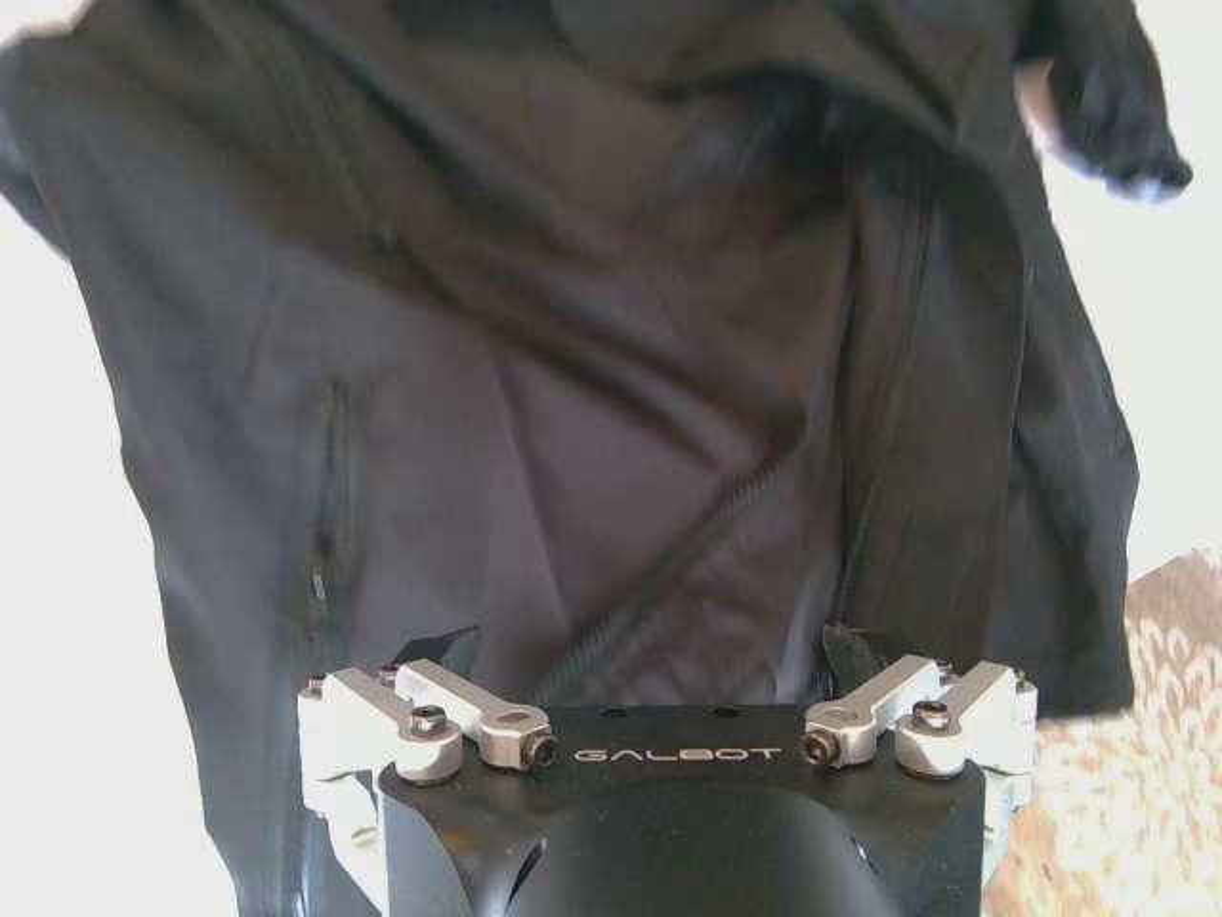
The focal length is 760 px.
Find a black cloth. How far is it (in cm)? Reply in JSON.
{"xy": [642, 342], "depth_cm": 27.7}
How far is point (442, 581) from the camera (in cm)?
24.7
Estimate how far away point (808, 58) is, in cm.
33.4
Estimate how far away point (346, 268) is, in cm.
25.1
